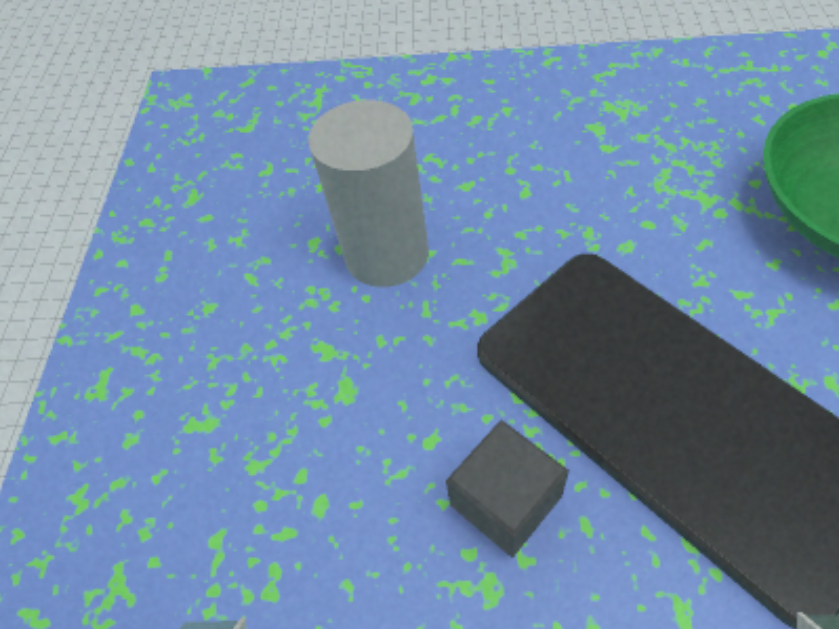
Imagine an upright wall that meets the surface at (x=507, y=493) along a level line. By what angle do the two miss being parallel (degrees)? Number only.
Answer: 90
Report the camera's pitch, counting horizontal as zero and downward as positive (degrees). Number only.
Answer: 55
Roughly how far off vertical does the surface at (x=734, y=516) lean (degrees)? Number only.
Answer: 90
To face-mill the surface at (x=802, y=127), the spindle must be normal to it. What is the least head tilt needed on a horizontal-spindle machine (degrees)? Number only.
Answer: 31
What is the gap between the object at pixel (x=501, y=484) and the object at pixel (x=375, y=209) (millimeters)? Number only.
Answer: 95
